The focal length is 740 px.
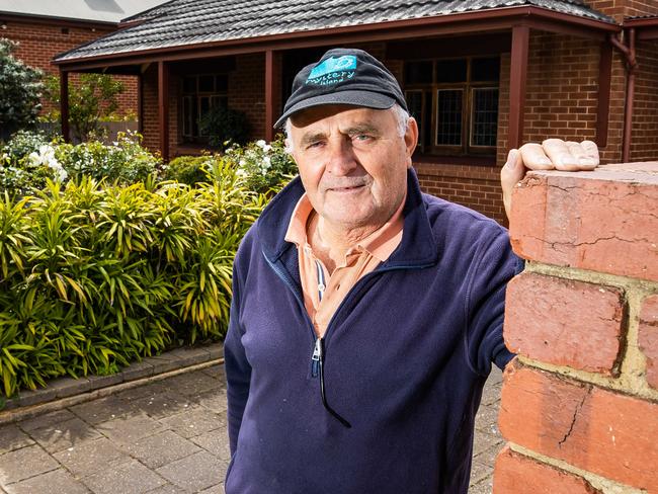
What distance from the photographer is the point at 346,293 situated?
1.75m

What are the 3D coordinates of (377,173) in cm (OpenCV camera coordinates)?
(11, -17, 173)

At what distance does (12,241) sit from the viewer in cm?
515

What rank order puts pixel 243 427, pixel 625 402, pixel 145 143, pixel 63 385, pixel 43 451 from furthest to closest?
pixel 145 143, pixel 63 385, pixel 43 451, pixel 243 427, pixel 625 402

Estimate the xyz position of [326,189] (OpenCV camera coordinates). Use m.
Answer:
(-0.01, -0.14, 1.78)

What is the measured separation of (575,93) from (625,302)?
9.71 metres

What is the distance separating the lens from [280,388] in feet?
5.71

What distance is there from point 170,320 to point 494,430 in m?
2.84

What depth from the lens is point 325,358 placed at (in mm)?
1658

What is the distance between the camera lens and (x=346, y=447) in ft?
5.31

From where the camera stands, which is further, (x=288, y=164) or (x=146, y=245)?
(x=288, y=164)

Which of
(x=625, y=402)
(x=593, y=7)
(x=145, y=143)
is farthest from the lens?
(x=145, y=143)

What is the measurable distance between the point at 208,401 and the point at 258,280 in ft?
11.0

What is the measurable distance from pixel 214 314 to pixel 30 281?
1.42 metres

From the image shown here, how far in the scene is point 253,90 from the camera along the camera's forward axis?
579 inches

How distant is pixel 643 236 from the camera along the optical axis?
0.75 m

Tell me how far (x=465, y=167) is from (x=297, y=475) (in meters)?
9.26

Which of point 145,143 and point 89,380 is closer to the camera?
point 89,380

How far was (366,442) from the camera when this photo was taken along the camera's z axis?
63.0 inches

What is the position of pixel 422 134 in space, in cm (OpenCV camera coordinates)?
(145, -175, 1157)

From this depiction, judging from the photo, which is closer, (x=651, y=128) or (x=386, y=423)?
(x=386, y=423)

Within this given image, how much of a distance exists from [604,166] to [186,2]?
1791 centimetres

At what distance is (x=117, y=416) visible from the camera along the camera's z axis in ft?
15.7
